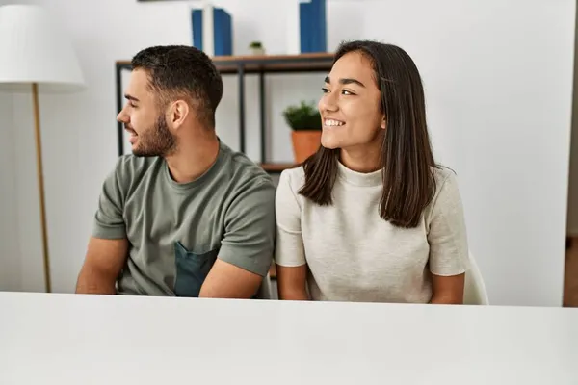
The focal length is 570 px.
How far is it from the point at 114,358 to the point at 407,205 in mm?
761

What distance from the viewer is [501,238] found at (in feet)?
8.05

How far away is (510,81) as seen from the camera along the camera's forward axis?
2352 mm

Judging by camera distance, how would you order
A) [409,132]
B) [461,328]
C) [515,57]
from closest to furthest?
[461,328] < [409,132] < [515,57]

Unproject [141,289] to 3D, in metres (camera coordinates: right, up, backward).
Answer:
(-0.33, -0.22, -1.26)

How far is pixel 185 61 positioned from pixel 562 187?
5.88 ft

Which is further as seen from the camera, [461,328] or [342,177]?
[342,177]

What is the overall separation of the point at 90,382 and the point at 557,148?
236cm

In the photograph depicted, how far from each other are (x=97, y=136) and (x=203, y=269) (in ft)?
5.97

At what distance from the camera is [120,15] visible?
107 inches

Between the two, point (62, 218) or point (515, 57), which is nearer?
point (515, 57)

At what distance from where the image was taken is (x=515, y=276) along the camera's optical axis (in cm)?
248

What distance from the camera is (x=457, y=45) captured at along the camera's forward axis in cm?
236

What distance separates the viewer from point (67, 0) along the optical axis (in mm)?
2756

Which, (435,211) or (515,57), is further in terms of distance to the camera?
(515,57)

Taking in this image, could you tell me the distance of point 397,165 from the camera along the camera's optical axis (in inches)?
43.4

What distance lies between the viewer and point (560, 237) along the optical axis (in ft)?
7.87

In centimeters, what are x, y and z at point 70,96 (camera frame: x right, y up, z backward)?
(-107, 47, -278)

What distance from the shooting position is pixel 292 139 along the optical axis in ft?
7.74

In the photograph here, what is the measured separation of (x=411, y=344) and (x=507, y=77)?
85.1 inches

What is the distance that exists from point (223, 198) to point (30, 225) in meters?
2.10

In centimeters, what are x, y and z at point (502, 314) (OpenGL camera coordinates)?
(19, -11, -51)

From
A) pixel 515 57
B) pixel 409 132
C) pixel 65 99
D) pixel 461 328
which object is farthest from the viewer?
pixel 65 99
